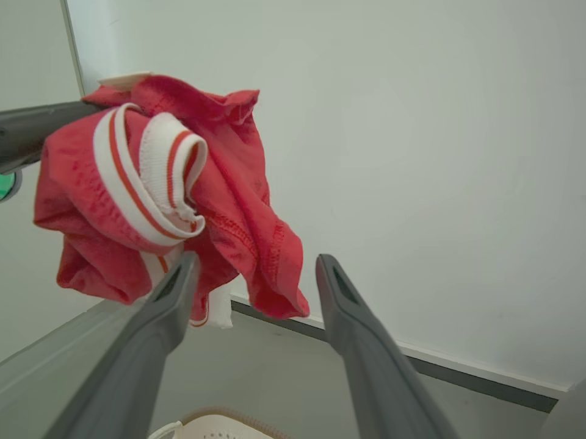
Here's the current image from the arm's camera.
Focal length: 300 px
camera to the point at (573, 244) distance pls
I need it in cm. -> 51.1 cm
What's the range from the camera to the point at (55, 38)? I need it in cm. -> 70.5 cm
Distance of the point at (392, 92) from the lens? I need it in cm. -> 55.9 cm
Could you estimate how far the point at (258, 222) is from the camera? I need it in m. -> 0.141 m
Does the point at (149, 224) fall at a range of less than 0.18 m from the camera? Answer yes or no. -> yes
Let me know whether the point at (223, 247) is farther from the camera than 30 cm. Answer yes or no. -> no
